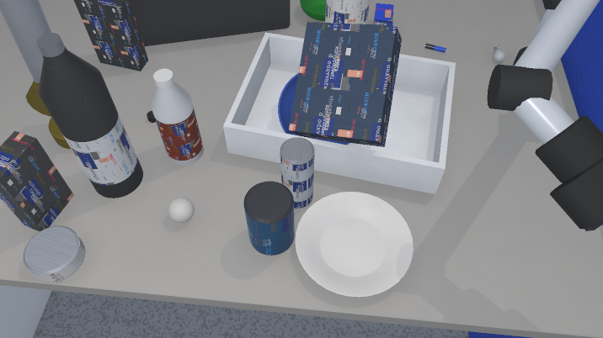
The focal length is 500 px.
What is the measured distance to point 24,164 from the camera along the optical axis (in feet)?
2.424

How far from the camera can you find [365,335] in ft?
5.343

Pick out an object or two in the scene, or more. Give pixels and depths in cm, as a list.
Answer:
- box (346, 82): 83.5 cm
- ball (181, 209): 81.1 cm
- can (54, 254): 76.9 cm

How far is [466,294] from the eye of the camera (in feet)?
2.525

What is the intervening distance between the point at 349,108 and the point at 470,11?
1.781ft

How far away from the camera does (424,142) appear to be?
37.05 inches

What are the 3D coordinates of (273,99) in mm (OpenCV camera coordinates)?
(-57, -140, 1006)

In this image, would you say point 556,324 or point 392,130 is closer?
point 556,324

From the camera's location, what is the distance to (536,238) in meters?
0.827

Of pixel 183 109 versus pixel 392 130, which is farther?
pixel 392 130

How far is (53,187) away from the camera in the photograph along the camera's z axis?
816 millimetres

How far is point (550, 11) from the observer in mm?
937

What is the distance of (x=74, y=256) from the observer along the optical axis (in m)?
0.770

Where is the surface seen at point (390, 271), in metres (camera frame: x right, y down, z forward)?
(0.137, 0.159, 0.777)

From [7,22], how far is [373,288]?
2.189 ft

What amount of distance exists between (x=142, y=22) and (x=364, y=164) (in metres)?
0.564

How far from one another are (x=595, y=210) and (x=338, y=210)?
39.2 cm
